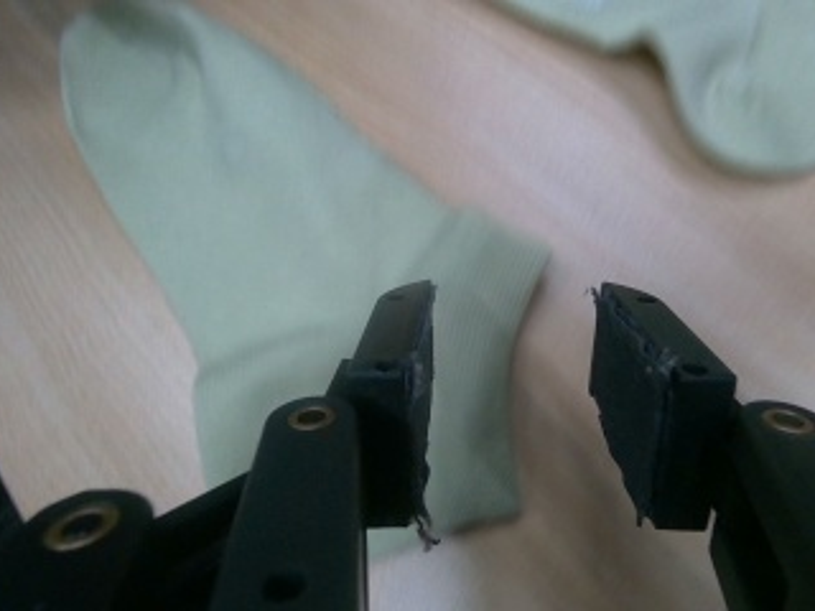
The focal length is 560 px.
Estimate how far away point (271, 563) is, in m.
0.049
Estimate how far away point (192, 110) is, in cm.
17.1
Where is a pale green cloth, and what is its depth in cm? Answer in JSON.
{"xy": [283, 225], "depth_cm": 15.3}
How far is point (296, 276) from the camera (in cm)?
14.8
